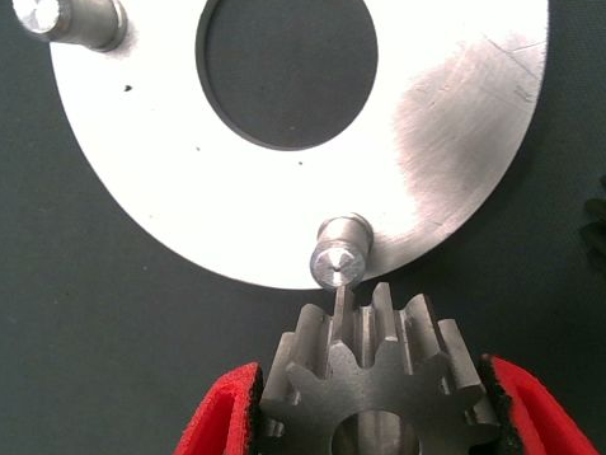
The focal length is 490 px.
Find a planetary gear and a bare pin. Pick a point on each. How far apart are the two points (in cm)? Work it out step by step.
Planetary gear: pixel (376, 437), depth ≈ 9.3 cm
Bare pin: pixel (339, 251), depth ≈ 12.2 cm
Gap in the image plane ≈ 3.7 cm
Depth gap = 12.2 - 9.3 = 2.9 cm
Distance = √(gap in the image plane² + depth gap²) = √(3.7² + 2.9²) = 4.7 cm
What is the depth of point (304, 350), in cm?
8.6
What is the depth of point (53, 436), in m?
0.193
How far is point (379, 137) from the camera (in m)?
0.136
